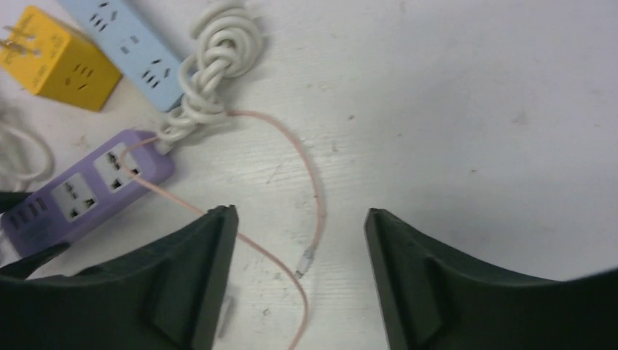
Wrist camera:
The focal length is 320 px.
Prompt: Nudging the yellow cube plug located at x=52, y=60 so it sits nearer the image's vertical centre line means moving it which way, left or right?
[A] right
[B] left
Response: A

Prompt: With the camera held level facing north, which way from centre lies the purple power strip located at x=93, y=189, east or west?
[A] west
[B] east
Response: A

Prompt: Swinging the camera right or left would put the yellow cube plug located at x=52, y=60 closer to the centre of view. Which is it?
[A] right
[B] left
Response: B

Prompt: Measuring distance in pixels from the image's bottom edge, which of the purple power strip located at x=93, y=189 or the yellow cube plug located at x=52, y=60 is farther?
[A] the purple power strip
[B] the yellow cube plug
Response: B

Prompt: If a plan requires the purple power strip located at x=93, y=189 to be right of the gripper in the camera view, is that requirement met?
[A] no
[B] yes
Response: A

